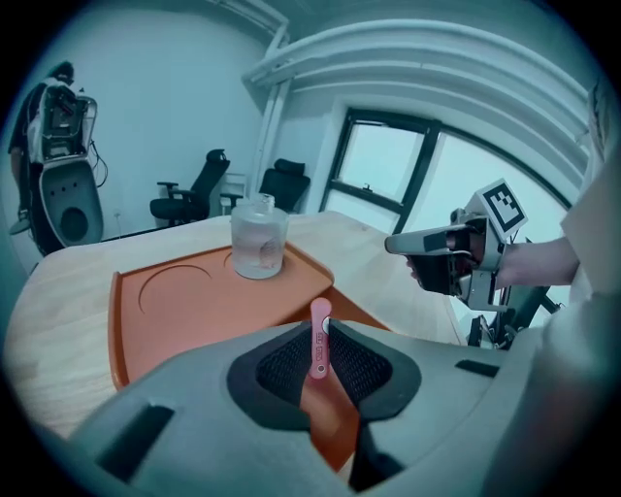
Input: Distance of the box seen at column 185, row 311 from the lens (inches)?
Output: 3.9 inches
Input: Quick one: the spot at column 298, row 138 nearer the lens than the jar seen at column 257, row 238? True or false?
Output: false
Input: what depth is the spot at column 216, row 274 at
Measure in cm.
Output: 15.0 centimeters
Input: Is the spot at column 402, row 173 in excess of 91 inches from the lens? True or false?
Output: false
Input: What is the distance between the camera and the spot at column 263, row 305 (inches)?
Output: 5.3 inches
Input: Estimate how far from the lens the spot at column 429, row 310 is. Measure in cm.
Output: 30.3 centimeters
